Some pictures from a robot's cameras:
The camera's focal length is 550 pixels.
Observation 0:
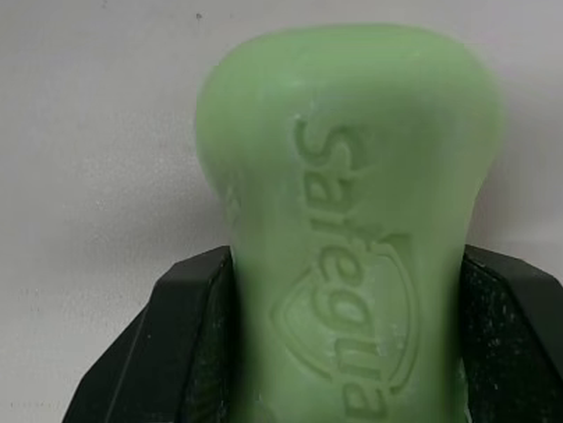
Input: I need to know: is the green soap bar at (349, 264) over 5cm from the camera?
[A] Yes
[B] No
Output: A
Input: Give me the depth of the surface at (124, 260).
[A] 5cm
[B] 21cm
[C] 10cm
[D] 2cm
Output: C
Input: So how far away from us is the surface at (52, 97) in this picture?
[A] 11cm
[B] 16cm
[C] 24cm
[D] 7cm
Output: A
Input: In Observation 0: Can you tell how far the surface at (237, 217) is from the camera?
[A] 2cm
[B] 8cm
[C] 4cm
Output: B
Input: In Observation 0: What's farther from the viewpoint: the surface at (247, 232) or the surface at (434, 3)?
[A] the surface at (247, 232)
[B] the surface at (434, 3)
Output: B
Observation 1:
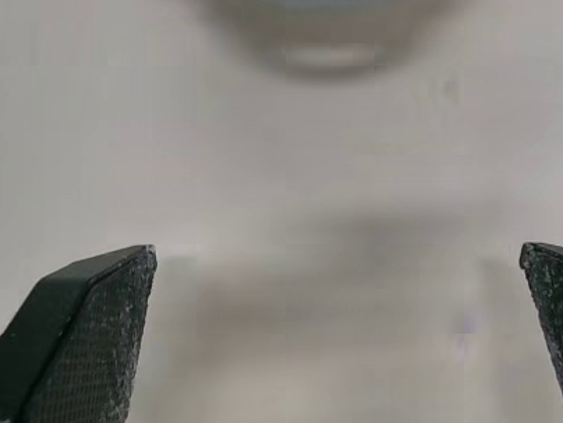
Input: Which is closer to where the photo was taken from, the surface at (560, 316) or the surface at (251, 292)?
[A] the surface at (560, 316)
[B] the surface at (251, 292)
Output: A
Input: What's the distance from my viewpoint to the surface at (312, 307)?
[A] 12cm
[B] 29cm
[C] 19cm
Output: A
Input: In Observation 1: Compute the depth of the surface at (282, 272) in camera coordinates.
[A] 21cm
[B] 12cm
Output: B
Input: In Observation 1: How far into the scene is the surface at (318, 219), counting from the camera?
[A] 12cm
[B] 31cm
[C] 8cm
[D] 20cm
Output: A
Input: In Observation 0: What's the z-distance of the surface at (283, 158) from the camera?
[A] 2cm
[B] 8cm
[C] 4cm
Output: B
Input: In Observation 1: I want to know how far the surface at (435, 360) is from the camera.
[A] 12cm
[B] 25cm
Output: A
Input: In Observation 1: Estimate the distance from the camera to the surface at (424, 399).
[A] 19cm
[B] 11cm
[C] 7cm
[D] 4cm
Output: B
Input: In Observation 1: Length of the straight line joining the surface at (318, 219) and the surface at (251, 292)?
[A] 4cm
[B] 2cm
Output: B
